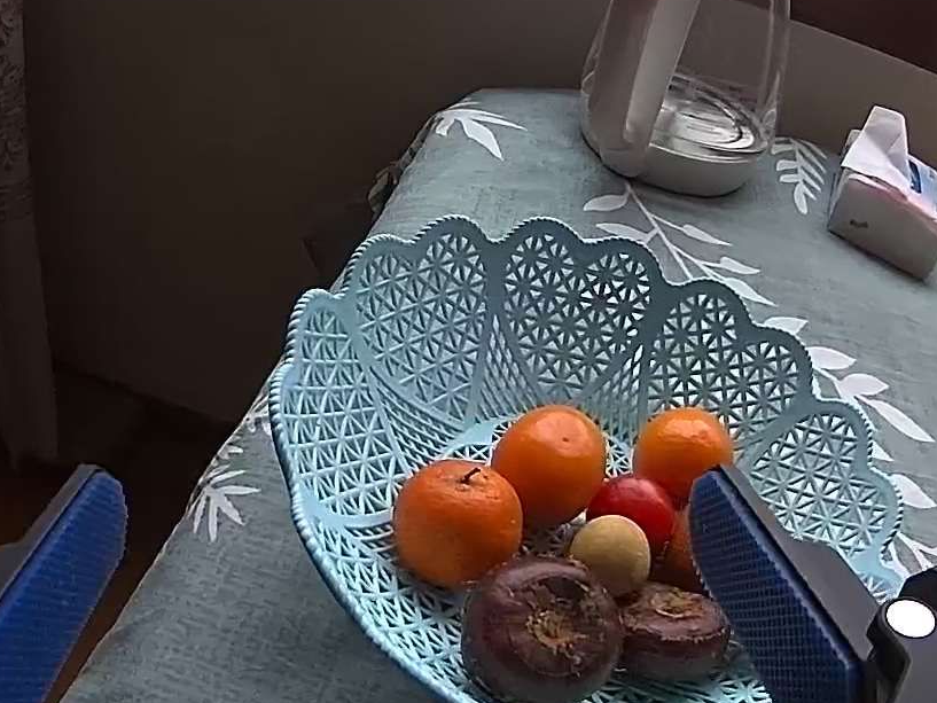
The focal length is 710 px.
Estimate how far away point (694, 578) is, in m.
0.197
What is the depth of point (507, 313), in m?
0.284
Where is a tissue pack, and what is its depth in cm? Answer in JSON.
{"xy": [882, 200], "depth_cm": 41.7}
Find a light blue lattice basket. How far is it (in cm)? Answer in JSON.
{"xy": [443, 334], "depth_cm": 26.8}
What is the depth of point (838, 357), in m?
0.329
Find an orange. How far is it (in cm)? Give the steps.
Pixel: (455, 509)
Opposite edges: (394, 532), (521, 511)
Size in pixels = sqrt((521 - 394)^2 + (532 - 511)^2) = 129 px
True size ≈ 3.7 cm
Depth = focal length * true size / size in pixels = 710 * 3.7 / 129 = 20.4 cm
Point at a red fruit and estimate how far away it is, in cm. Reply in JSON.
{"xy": [640, 499], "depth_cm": 21.4}
